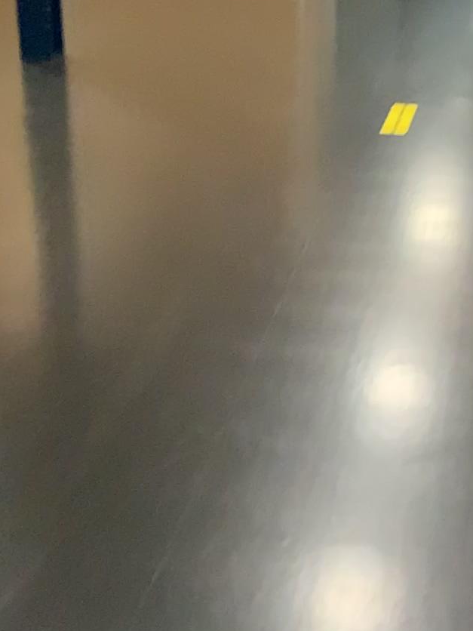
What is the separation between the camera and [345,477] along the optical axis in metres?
2.46

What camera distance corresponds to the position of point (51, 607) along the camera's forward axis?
6.98 ft

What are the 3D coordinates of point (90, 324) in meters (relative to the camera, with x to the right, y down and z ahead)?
(-0.37, 0.02, 3.14)

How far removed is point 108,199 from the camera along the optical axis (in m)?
3.88

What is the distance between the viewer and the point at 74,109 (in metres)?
4.58

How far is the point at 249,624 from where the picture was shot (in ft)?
6.77

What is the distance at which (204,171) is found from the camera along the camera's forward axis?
13.3 feet

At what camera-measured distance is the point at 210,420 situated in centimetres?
268

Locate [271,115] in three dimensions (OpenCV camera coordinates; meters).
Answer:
(0.13, -0.76, 4.50)

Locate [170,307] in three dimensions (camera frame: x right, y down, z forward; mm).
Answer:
(-175, -23, 3217)

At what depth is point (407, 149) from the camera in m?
4.22

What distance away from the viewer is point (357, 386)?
2.81m
